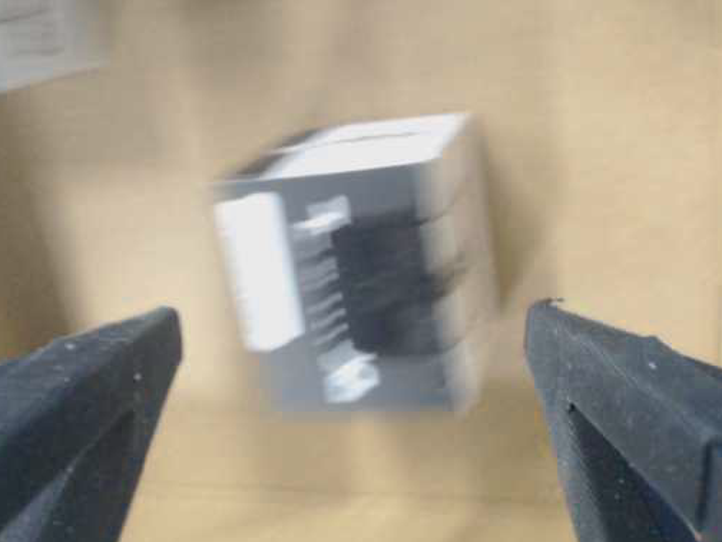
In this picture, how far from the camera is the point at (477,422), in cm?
26 cm
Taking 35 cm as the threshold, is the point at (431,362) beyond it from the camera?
no
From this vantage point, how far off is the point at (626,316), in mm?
241 mm
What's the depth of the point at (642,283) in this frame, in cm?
24 cm
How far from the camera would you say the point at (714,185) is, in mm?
223 mm
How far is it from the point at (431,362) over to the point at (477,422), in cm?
7 cm
